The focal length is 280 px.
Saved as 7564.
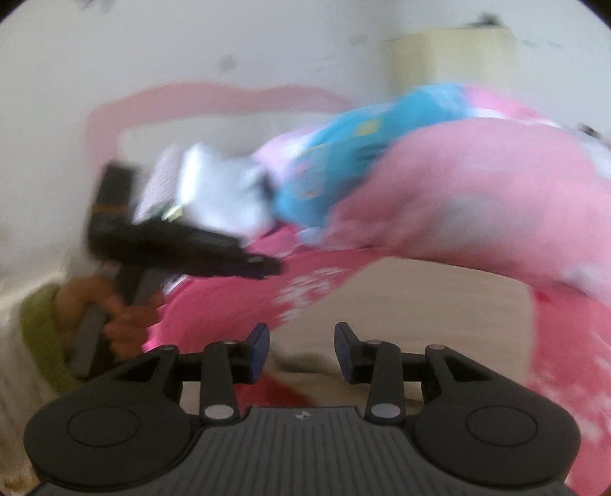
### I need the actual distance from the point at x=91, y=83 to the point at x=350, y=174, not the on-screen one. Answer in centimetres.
around 105.4 centimeters

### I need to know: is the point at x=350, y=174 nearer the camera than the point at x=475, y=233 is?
no

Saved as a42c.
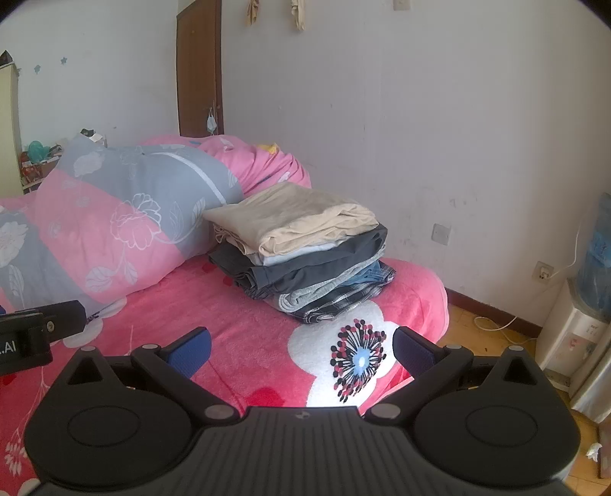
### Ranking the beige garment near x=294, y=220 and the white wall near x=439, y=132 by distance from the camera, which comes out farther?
the white wall

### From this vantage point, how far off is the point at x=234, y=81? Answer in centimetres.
around 192.0 centimeters

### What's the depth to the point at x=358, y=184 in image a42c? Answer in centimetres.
around 154.4 centimeters

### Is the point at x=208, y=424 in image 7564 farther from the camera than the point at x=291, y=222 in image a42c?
no

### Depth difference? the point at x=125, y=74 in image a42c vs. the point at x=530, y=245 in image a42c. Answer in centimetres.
around 109.2 centimeters

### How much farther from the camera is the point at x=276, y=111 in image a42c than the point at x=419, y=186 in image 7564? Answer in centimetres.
136.5 centimeters

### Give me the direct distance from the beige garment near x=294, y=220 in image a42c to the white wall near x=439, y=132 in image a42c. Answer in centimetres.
around 110.8 centimeters

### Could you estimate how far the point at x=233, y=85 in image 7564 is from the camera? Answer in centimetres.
around 111.3 centimeters

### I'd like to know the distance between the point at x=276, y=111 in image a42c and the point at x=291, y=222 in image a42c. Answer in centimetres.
around 167.8 centimeters

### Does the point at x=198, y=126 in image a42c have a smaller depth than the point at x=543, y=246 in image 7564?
no

